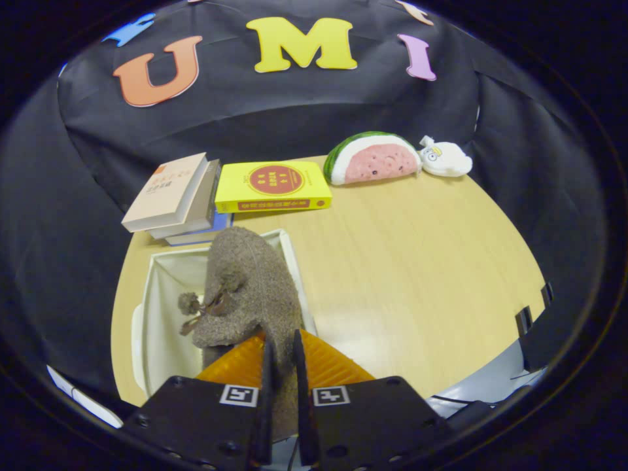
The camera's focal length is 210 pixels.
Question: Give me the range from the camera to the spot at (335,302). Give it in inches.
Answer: 13.7 inches.

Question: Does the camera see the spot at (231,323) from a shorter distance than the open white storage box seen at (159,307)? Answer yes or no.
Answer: Yes

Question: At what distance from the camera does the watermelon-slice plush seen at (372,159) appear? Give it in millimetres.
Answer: 502 millimetres or so.

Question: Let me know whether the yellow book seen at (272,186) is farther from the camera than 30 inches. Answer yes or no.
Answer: No

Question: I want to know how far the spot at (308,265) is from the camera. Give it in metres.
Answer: That's 0.404 metres.

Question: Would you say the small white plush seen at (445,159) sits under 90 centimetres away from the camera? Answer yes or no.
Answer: Yes

